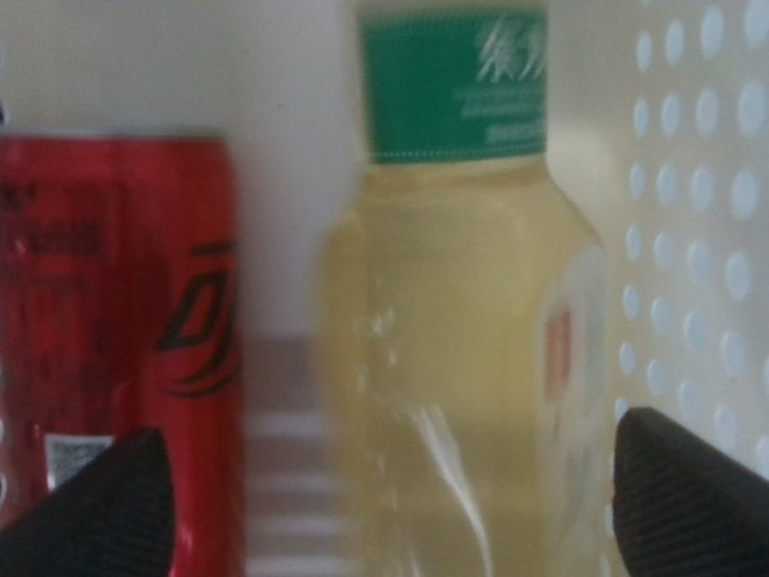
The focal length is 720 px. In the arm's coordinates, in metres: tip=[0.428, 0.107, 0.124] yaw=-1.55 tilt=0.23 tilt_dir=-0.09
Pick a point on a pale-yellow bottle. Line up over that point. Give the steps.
Pale-yellow bottle: at (465, 335)
Where the gripper would land: (384, 352)
Error right in the image ≈ 0.023 m
Error up in the image ≈ 0.006 m
Image right, in the arm's axes = (cos(yaw), sin(yaw)) = (cos(-1.55), sin(-1.55)) = (0.021, -1.000)
Image up, in the arm's axes = (-sin(yaw), cos(yaw)) = (1.000, 0.021)
Move = error right · image right + error up · image up = 0.023 · (0.021, -1.000) + 0.006 · (1.000, 0.021) = (0.006, -0.023) m
Goal = tip + move = (0.428, 0.107) + (0.006, -0.023) = (0.434, 0.084) m
Distance to move = √(0.006² + (-0.023)²) = 0.024 m
Lined up to begin with (within 0.02 m)? 0.024 ≥ 0.02, so no
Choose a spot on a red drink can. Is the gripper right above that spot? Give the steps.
Red drink can: at (120, 305)
Where the gripper would land: (384, 352)
Error right in the image ≈ -0.066 m
Error up in the image ≈ 0.020 m
Image right, in the arm's axes = (cos(yaw), sin(yaw)) = (cos(-1.55), sin(-1.55)) = (0.021, -1.000)
Image up, in the arm's axes = (-sin(yaw), cos(yaw)) = (1.000, 0.021)
Move = error right · image right + error up · image up = -0.066 · (0.021, -1.000) + 0.020 · (1.000, 0.021) = (0.019, 0.066) m
Goal = tip + move = (0.428, 0.107) + (0.019, 0.066) = (0.447, 0.173) m
Distance to move = √(0.019² + 0.066²) = 0.069 m
Lined up (within 0.02 m)? 0.069 ≥ 0.02, so no
